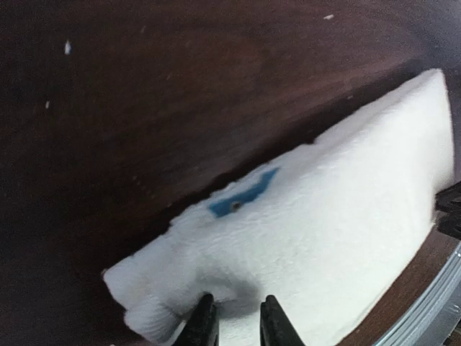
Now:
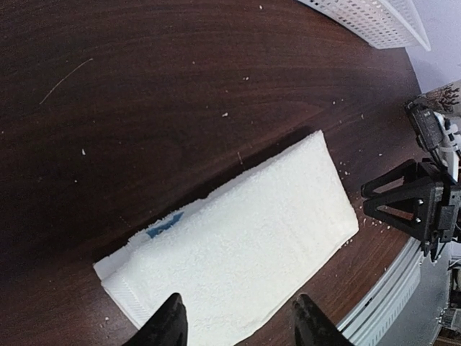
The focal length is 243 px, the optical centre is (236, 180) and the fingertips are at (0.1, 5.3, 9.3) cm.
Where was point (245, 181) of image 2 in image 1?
[375, 121]
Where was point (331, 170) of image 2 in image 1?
[448, 123]
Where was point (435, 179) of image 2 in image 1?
out of view
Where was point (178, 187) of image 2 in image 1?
[253, 124]
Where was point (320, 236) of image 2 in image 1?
[426, 211]
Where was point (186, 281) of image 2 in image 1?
[276, 290]
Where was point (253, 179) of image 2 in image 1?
[386, 119]
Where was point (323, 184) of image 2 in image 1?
[440, 142]
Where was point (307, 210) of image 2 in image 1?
[423, 175]
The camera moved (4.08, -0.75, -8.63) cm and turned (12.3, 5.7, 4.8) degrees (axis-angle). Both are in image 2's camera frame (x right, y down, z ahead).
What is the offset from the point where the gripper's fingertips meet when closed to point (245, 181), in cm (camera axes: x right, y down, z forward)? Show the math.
Match in image 1: (375, 121)
Lens distortion: too large to triangulate
Depth by eye ≈ 19.9 cm
Right of the camera = (x - centre x) · depth / focal length = (245 - 236) · 19.9 / 243 = 0.7 cm
Down from the camera = (y - centre y) · depth / focal length = (181 - 180) · 19.9 / 243 = 0.1 cm
Offset = (right, down, depth) - fingertips = (0.7, 0.1, 19.9) - (0.1, 5.3, 9.3) = (0.6, -5.2, 10.6) cm
Between the fingers? no
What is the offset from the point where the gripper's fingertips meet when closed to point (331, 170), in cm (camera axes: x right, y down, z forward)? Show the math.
Match in image 1: (448, 123)
Lens distortion: too large to triangulate
Depth by eye ≈ 24.7 cm
Right of the camera ≈ 10.1 cm
Down from the camera ≈ -1.0 cm
Offset = (right, down, depth) - fingertips = (10.1, -1.0, 24.7) - (0.1, 5.3, 9.3) = (10.0, -6.3, 15.4) cm
Between the fingers? no
